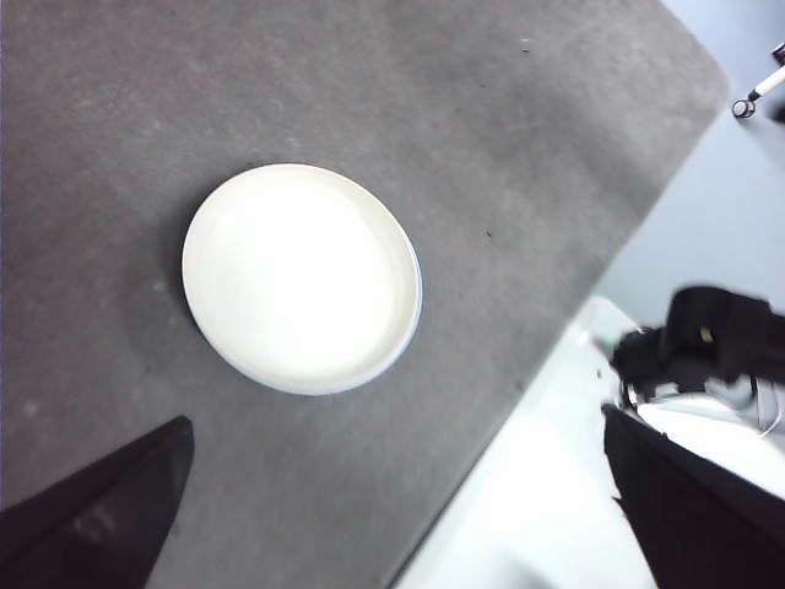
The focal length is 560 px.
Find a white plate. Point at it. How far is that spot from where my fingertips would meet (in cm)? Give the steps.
Where the fingertips would meet: at (406, 428), depth ≈ 12.3 cm
White plate: at (301, 269), depth ≈ 49.4 cm
Forward = object depth - fingertip depth = 49.4 - 12.3 = 37.1 cm
Right of the fingertips ≈ -9.0 cm
Down from the fingertips ≈ -5.2 cm
Distance = √(forward² + right² + down²) = √(37.1² + (-9.0)² + (-5.2)²) = 38.5 cm
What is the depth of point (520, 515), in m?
0.503
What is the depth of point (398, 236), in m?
0.522
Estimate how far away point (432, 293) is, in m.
0.544
